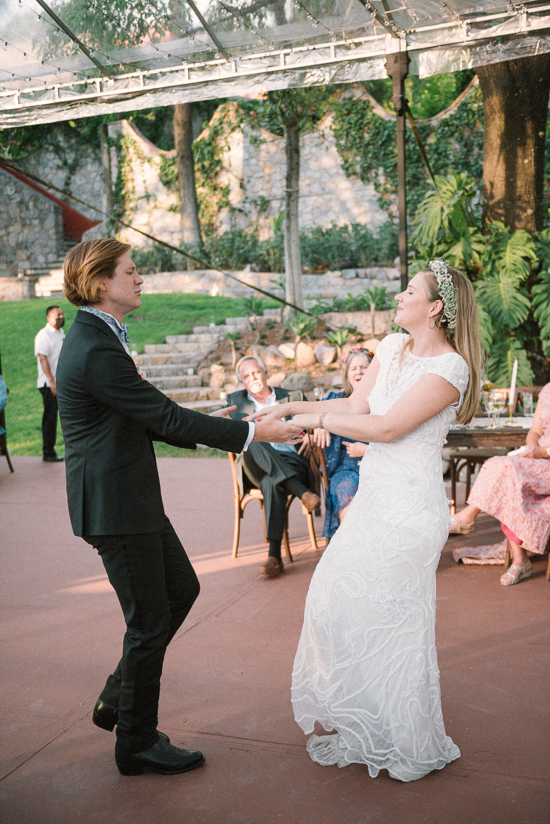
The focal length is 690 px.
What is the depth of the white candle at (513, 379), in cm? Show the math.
Endpoints: (517, 358), (510, 405)
Actual size ≈ 35.2 cm
Size in the image = sqrt((517 - 510)^2 + (405 - 358)^2) = 48 px
Depth = focal length * actual size / size in the image = 690 * 35.2 / 48 = 506.0 cm
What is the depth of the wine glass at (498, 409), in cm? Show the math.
Endpoints: (495, 389), (495, 427)
Actual size ≈ 26.6 cm
Size in the image = 427 - 389 = 38 px
Depth = focal length * actual size / size in the image = 690 * 26.6 / 38 = 483.0 cm
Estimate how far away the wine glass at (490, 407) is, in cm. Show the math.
Endpoints: (487, 391), (491, 427)
Actual size ≈ 25.0 cm
Size in the image = sqrt((491 - 487)^2 + (427 - 391)^2) = 36 px
Depth = focal length * actual size / size in the image = 690 * 25.0 / 36 = 479.2 cm
